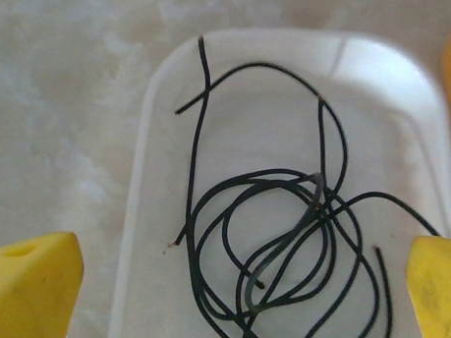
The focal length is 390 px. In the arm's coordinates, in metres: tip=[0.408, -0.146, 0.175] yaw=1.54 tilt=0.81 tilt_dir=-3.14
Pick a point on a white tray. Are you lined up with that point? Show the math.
White tray: at (150, 169)
Spot straight below the gripper: (249, 254)
Offset right in the picture ≈ -0.069 m
Offset up in the picture ≈ 0.055 m
Picture right, in the arm's axes = (cos(yaw), sin(yaw)) = (cos(1.54), sin(1.54)) = (0.031, 1.000)
Picture up, in the arm's axes = (-sin(yaw), cos(yaw)) = (-1.000, 0.031)
Move = offset right × picture right + offset up × picture up = -0.069 × (0.031, 1.000) + 0.055 × (-1.000, 0.031) = (-0.057, -0.067) m
New position = tip + move = (0.408, -0.146) + (-0.057, -0.067) = (0.351, -0.213) m
Distance to move = √((-0.057)² + (-0.067)²) = 0.088 m
Lined up (within 0.02 m)? 0.088 ≥ 0.02, so no
